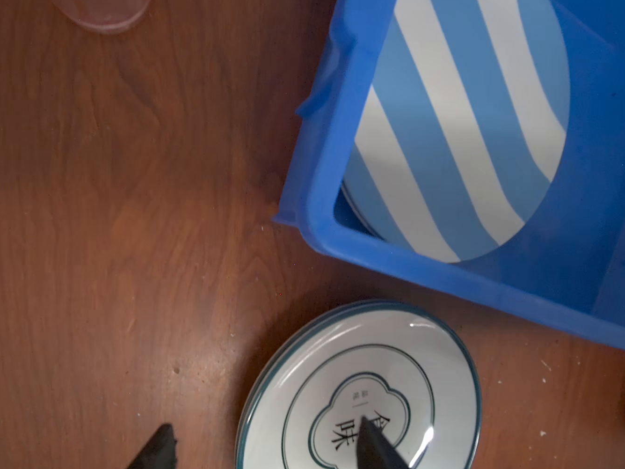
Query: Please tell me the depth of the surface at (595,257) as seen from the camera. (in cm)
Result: 33.5cm
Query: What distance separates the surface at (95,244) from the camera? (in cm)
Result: 17.9cm
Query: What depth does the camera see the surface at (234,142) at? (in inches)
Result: 8.2in
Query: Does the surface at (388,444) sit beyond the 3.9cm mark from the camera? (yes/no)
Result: Yes
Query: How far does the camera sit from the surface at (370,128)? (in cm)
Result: 22.0cm
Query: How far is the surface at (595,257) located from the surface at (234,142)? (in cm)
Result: 34.7cm
